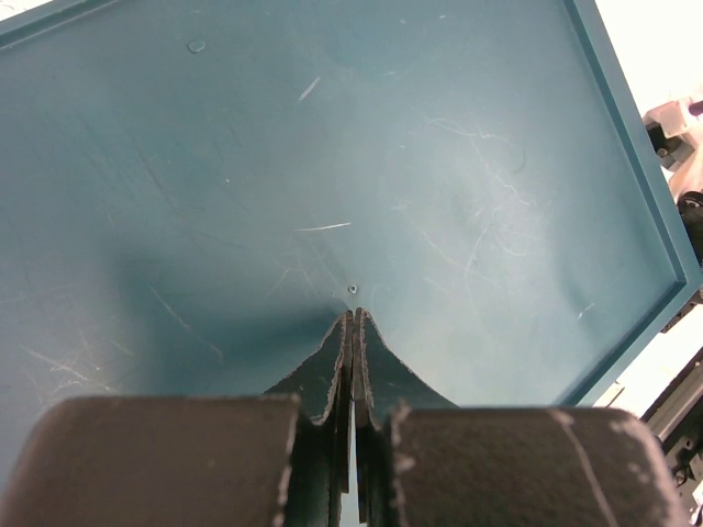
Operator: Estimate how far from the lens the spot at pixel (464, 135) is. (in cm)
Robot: 16.7 centimeters
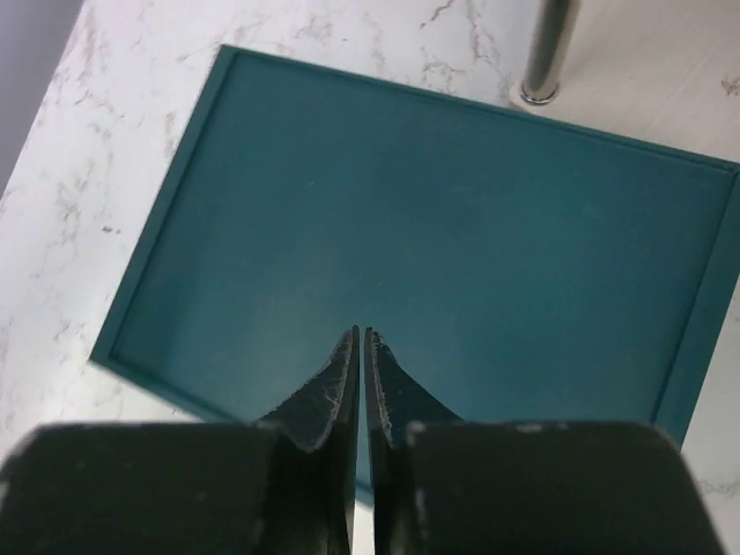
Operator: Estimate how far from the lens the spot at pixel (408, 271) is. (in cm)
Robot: 25.5 centimeters
